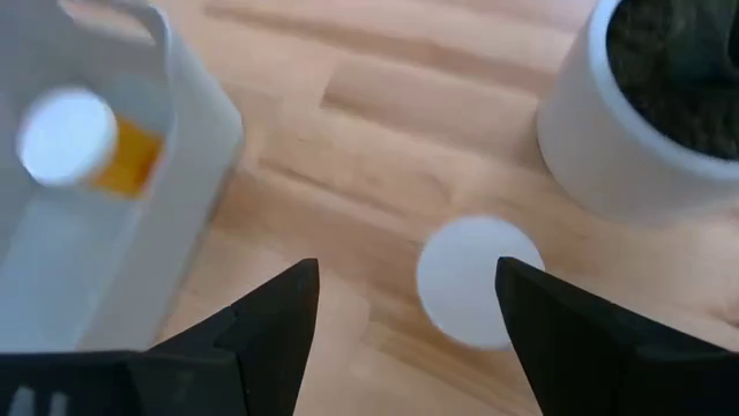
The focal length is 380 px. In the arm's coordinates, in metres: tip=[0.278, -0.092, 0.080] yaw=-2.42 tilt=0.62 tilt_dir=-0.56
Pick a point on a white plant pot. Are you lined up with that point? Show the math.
White plant pot: at (658, 116)
Spot straight below the gripper: (432, 284)
Gap right in the picture ≈ 0.088 m
Gap up in the picture ≈ 0.059 m
Picture right, in the arm's axes = (cos(yaw), sin(yaw)) = (cos(-2.42), sin(-2.42)) = (-0.751, -0.661)
Picture up, in the arm's axes = (-sin(yaw), cos(yaw)) = (0.661, -0.751)
Move = gap right * picture right + gap up * picture up = 0.088 * (-0.751, -0.661) + 0.059 * (0.661, -0.751) = (-0.027, -0.102) m
Goal = tip + move = (0.278, -0.092) + (-0.027, -0.102) = (0.251, -0.194) m
Distance to move = sqrt((-0.027)^2 + (-0.102)^2) = 0.106 m
Lined up (within 0.02 m)? 0.106 >= 0.02, so no
